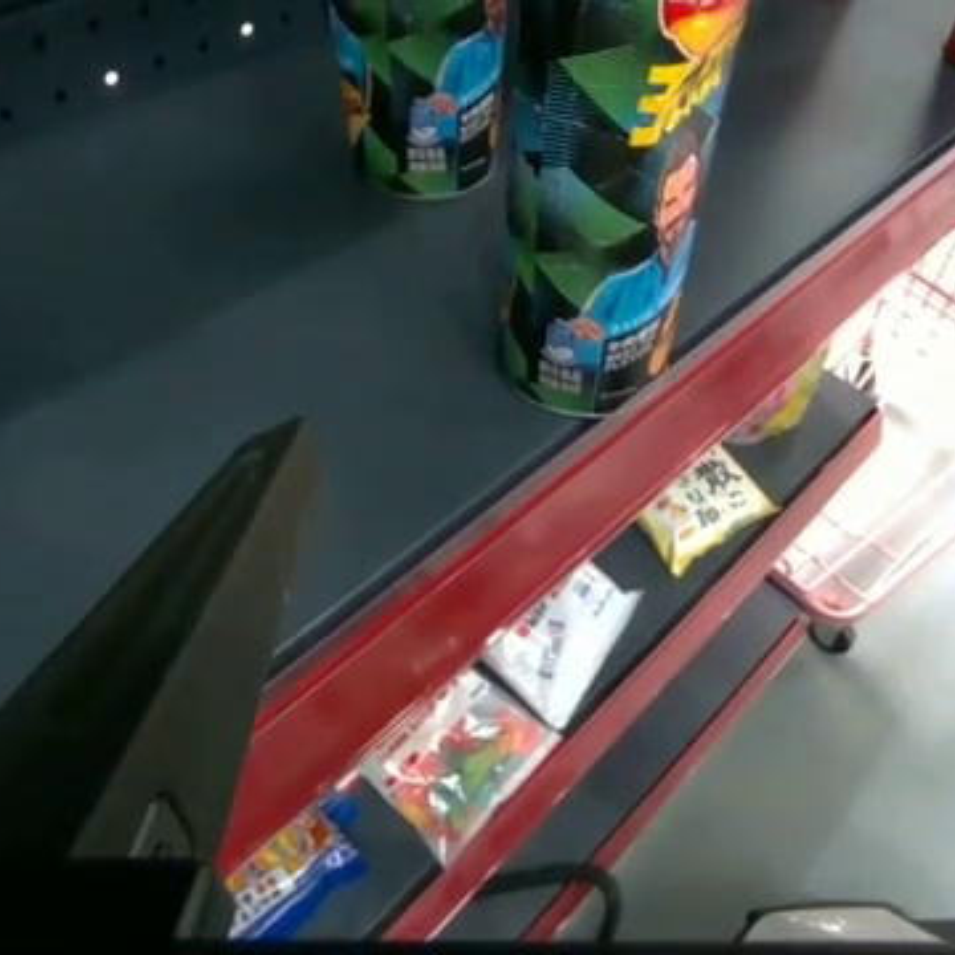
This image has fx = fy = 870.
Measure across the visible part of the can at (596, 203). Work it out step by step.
Real size ≈ 6.2 cm
Endpoints: (509, 198), (695, 210)
Apparent size = √((695 − 509)² + (210 − 198)²) = 186 px
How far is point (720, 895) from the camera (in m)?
1.11
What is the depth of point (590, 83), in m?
0.25
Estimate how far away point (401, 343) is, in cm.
34.7
